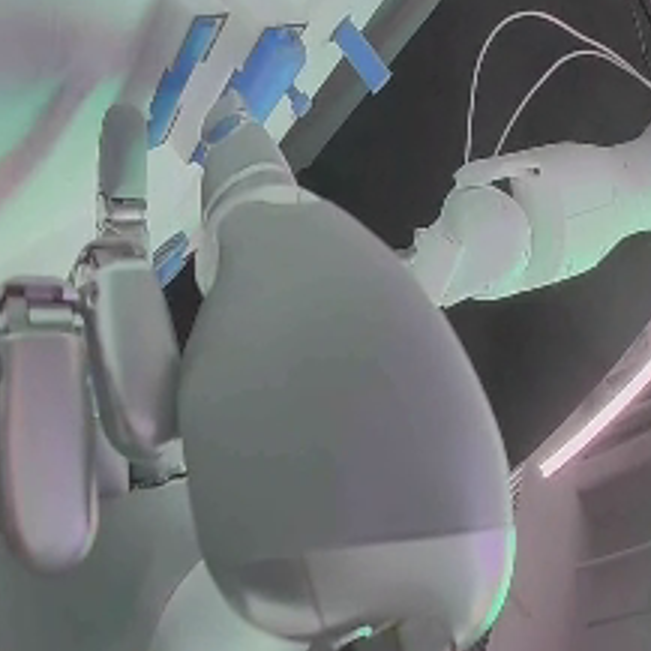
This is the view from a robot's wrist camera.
camera range to point (x=496, y=67) - 25.5 in
point (x=514, y=427)–point (x=4, y=235) distance - 51.7 in
distance from point (x=31, y=175) to point (x=178, y=82) - 2.2 in
estimated depth of point (x=532, y=55) - 24.4 in
far object point (x=178, y=82) vs point (x=514, y=427) - point (x=514, y=427)
